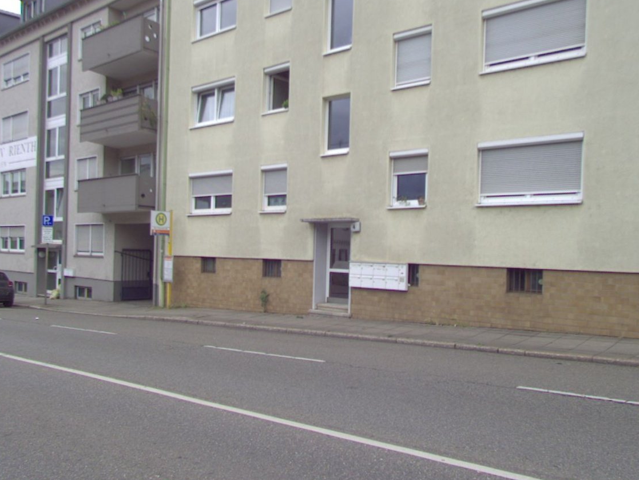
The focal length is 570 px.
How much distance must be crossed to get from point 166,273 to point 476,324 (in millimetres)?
11097

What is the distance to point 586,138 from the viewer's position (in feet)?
38.1

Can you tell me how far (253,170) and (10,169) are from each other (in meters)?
17.7

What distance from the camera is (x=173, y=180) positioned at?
787 inches

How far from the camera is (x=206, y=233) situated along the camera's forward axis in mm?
18765

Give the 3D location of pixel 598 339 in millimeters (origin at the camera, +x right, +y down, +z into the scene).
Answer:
(5293, 1843, 10940)

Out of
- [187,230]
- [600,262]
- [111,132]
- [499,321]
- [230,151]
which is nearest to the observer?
[600,262]

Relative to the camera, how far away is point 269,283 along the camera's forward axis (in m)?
16.9

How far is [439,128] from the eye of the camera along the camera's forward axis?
13.6 m

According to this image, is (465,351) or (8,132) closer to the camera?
(465,351)

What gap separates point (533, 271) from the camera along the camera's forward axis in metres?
12.3

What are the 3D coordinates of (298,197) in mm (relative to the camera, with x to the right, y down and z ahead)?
(-591, -1169, 16320)

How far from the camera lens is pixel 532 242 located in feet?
39.9

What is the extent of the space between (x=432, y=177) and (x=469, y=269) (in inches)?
90.2

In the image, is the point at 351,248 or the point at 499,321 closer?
the point at 499,321

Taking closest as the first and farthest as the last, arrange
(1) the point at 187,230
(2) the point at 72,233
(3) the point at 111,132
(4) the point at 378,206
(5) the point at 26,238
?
(4) the point at 378,206
(1) the point at 187,230
(3) the point at 111,132
(2) the point at 72,233
(5) the point at 26,238

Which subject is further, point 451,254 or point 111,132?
point 111,132

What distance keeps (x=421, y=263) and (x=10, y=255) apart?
23.2 metres

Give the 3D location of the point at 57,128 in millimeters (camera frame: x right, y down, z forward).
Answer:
(-12020, -4982, 25957)

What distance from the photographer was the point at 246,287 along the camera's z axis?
17574 millimetres

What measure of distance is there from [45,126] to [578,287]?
79.7ft

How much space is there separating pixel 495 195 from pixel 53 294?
66.2 feet

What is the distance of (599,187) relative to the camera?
449 inches
